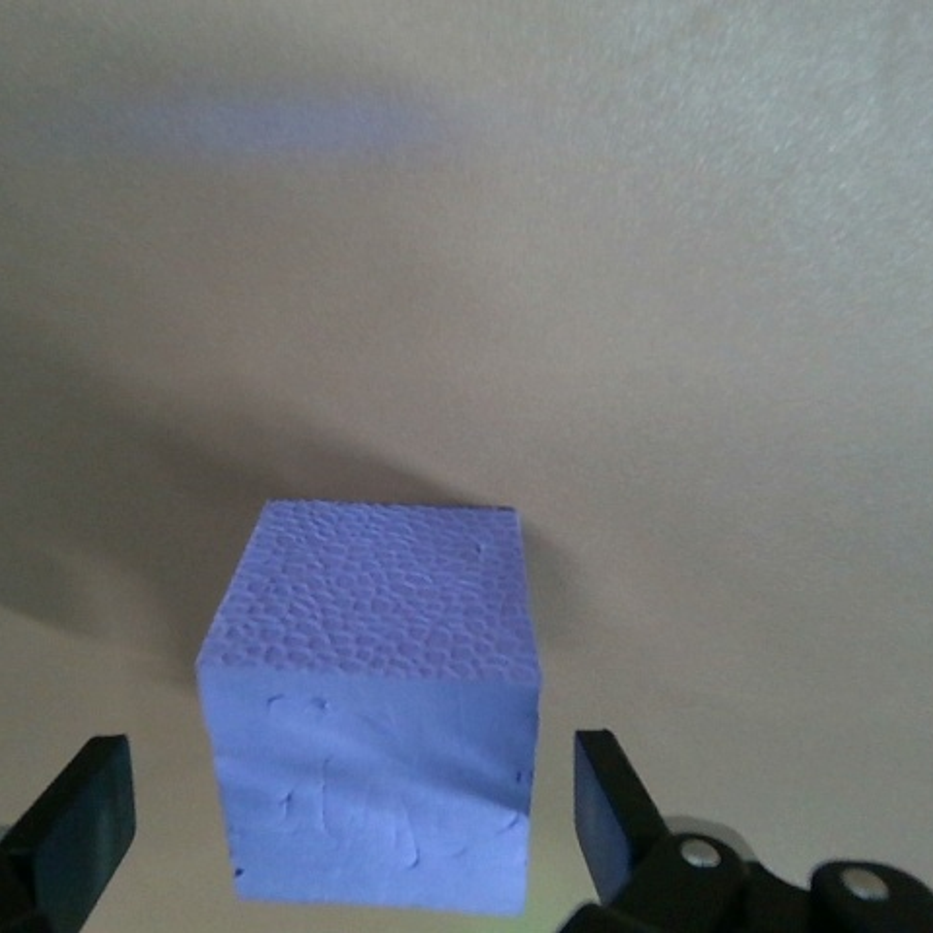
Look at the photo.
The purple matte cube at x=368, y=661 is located 0.048 m from the end effector's fingertips.
